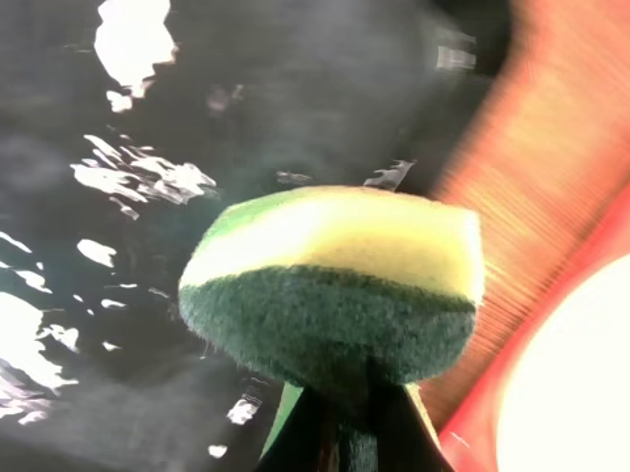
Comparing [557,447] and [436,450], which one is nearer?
[436,450]

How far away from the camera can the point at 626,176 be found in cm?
20.0

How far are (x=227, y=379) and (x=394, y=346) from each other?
0.127 m

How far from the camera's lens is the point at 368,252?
81 mm

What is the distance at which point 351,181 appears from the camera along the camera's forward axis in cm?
17.7

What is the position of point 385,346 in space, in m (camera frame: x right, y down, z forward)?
(0.014, 0.022, 0.082)

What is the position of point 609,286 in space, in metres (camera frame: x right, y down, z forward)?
(0.156, 0.027, 0.209)

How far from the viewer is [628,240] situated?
20.4 centimetres

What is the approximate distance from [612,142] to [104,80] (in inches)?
8.76

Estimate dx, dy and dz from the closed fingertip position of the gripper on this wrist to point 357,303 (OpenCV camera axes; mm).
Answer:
(-1, -21, -15)

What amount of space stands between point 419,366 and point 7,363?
0.168m

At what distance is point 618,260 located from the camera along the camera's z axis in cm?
20.6

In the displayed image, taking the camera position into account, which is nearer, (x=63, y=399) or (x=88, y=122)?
(x=88, y=122)

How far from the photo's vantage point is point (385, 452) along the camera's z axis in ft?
0.201

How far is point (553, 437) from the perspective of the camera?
0.227 m

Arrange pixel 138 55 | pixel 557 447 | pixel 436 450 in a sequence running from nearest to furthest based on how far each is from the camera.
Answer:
1. pixel 436 450
2. pixel 138 55
3. pixel 557 447

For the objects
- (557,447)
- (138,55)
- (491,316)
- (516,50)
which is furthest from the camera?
(557,447)

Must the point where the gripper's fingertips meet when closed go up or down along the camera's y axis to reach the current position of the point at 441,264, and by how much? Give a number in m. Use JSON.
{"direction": "up", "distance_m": 0.028}

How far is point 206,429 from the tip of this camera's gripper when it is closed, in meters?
0.126

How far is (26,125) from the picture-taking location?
15.7cm

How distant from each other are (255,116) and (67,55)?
0.065 metres

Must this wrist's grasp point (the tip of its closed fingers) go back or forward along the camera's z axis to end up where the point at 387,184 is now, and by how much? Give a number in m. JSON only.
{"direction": "forward", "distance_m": 0.086}

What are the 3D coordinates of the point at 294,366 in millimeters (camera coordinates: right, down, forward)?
(-4, 26, 84)

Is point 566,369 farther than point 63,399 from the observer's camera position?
Yes

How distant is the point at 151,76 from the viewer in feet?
0.519

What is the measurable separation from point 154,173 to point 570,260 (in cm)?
19.7
